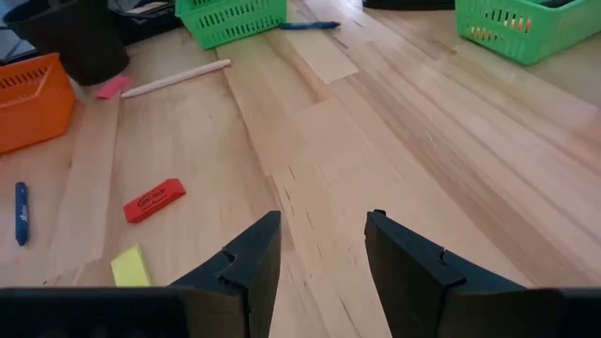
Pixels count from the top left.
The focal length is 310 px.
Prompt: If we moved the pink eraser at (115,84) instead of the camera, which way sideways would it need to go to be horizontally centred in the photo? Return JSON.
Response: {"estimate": "right"}

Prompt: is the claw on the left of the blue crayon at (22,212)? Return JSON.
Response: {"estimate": false}

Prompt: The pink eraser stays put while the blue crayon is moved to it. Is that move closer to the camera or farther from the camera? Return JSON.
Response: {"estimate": "farther"}

